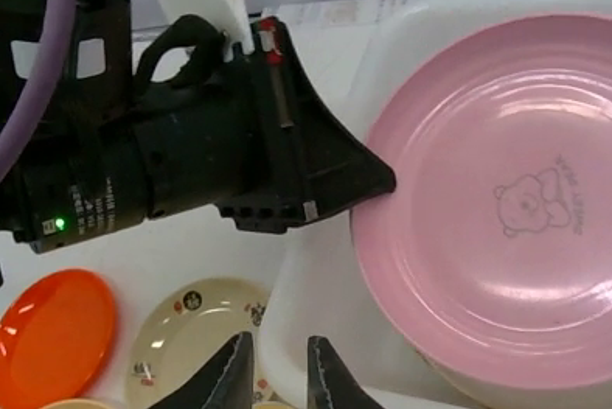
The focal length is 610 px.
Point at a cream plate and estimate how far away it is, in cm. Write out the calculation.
Pixel: (205, 311)
Edge pixels: (130, 370), (258, 288)
Size in the image = sqrt((258 - 130)**2 + (370 - 288)**2) = 152 px
True size ~ 13.5 cm
Distance from the camera = focal length * true size / size in the image = 610 * 13.5 / 152 = 54.2 cm
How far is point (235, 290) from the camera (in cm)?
53.0
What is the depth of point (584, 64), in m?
0.32
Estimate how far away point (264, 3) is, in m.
0.72
